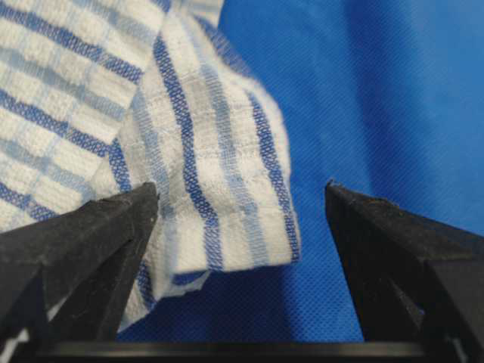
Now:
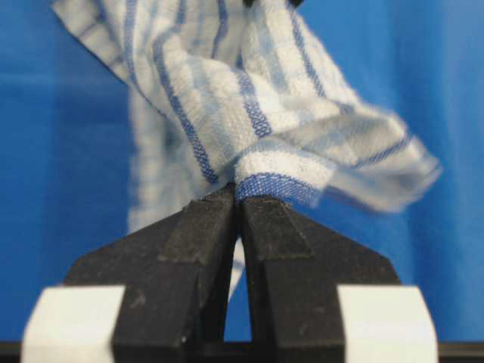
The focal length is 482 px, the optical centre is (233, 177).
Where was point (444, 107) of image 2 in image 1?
out of view
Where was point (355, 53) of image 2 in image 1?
out of view
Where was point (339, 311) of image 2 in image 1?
on the gripper
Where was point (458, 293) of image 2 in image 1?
[417, 166]
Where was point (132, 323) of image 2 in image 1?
on the gripper
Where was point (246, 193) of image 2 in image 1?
moved
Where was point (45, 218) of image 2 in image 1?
out of view
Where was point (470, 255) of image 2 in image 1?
[430, 122]
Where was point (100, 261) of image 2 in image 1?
on the gripper
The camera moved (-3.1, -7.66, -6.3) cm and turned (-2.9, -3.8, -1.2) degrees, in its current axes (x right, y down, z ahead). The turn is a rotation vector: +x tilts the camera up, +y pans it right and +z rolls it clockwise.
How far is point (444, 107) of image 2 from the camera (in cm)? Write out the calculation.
Match in image 1: out of view, so can't triangulate
Depth by eye ≈ 29.0 cm
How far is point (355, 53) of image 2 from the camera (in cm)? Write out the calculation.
Match in image 1: out of view, so can't triangulate
Depth by eye ≈ 30.0 cm
